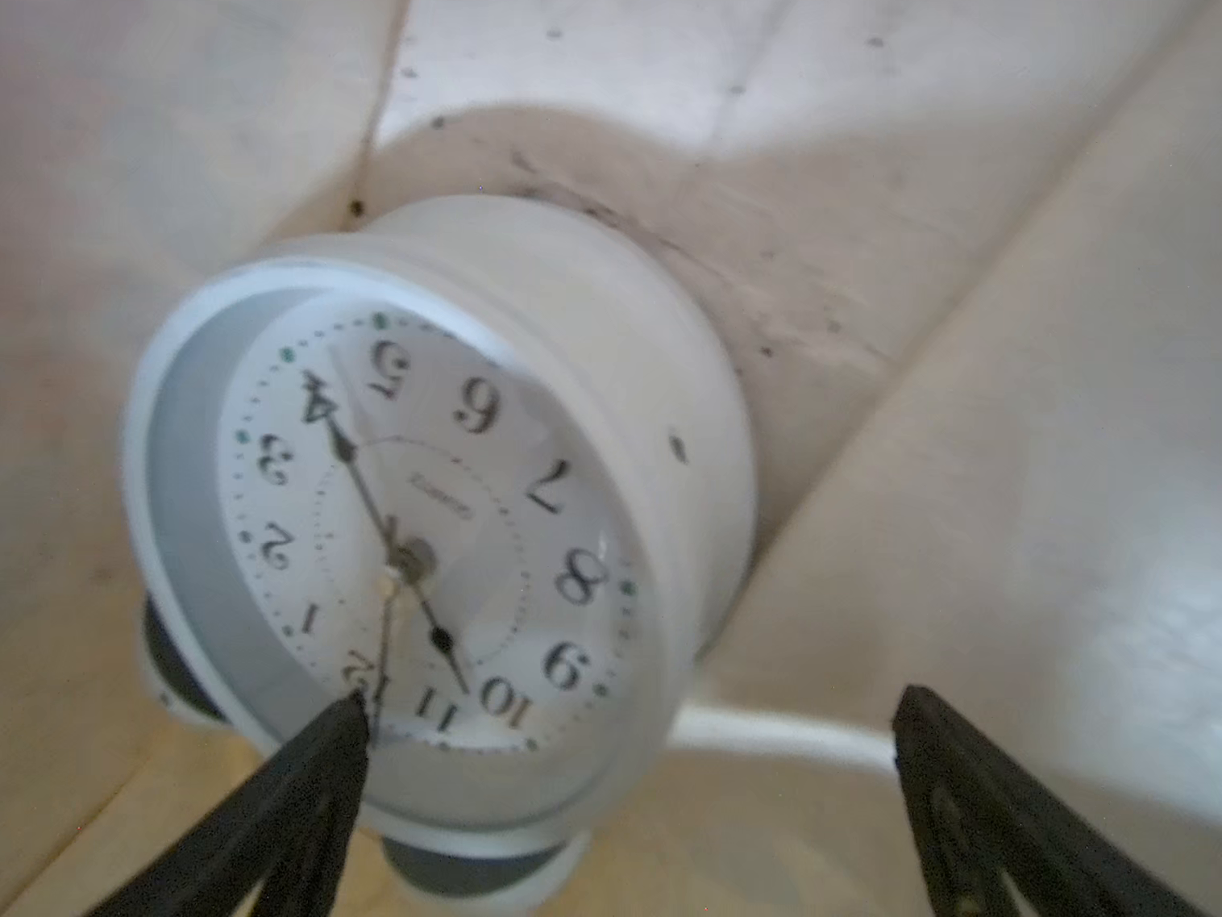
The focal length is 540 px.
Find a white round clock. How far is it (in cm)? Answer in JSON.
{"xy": [485, 398], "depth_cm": 9.4}
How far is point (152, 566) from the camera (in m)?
0.103
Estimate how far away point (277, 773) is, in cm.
7.4
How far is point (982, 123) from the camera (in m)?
0.087
